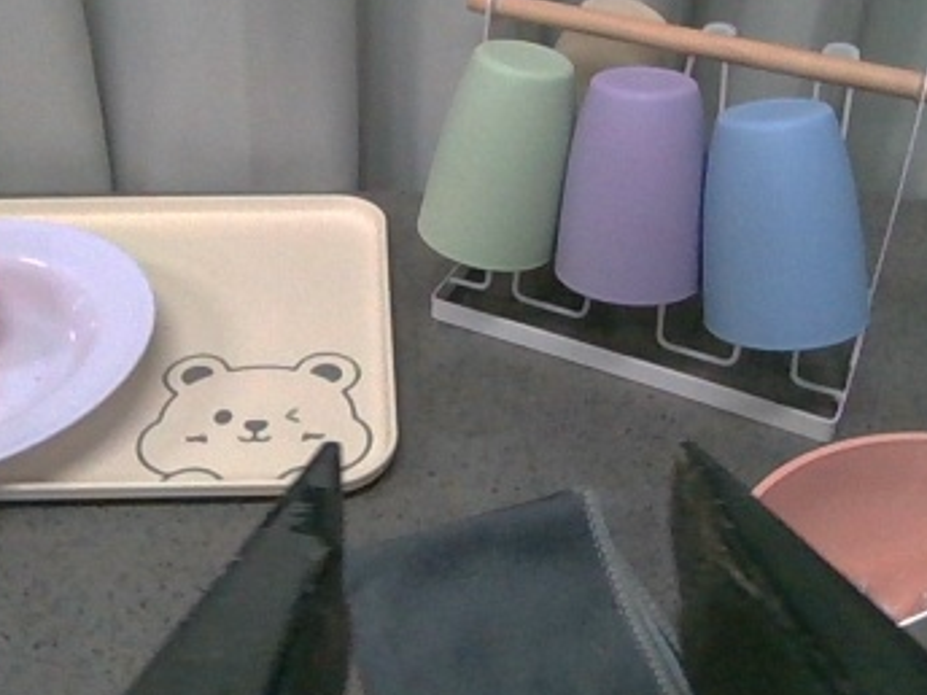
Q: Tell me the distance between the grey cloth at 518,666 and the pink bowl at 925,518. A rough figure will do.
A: Close to 7 in.
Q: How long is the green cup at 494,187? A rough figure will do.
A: That's around 5 in.
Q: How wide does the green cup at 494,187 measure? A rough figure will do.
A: Approximately 3 in.
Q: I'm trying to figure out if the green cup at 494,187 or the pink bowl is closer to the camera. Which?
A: The pink bowl is nearer the lens.
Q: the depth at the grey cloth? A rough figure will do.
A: It's about 17 in away.
